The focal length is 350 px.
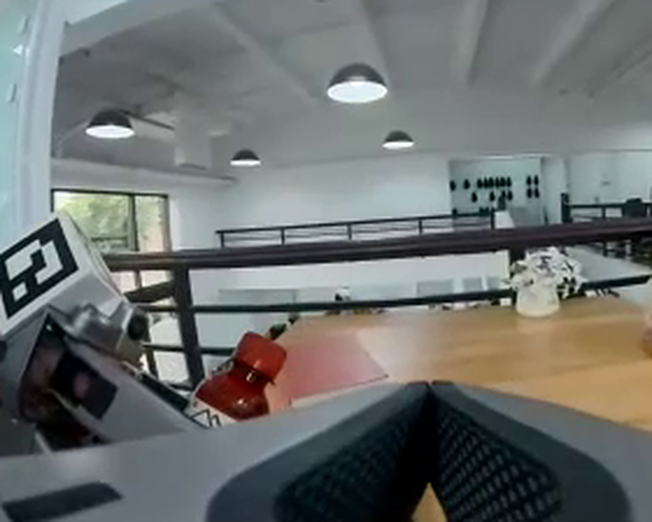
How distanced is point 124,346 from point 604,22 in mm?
4917

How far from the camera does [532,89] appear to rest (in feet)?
16.036

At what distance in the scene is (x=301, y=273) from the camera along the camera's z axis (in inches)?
242.50

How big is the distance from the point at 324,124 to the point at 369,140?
2.884 feet

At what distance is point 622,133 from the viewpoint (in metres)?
4.381

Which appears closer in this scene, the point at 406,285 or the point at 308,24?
the point at 308,24

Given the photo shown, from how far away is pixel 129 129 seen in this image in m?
3.638

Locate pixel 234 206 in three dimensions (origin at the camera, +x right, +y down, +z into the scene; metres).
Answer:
(-1.822, -1.039, 7.080)

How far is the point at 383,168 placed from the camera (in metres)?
6.195

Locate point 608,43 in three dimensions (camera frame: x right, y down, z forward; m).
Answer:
(3.462, -2.821, 2.978)

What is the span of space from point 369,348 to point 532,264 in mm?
488

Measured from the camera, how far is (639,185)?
4.312 meters

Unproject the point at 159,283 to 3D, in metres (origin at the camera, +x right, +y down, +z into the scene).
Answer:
(-2.731, 0.387, 5.908)

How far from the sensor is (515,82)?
4957 mm

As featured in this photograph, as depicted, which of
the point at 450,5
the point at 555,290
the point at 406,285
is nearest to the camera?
the point at 555,290

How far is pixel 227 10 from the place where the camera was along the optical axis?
338.4cm

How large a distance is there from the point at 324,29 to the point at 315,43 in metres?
0.324

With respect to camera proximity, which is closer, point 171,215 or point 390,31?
point 390,31

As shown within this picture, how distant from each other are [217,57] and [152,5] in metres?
3.239

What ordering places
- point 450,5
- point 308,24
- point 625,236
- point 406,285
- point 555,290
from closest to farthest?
point 555,290
point 625,236
point 450,5
point 308,24
point 406,285

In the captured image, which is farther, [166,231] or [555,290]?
[166,231]

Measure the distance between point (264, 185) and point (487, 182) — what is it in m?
4.306

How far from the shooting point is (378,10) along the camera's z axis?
11.429ft
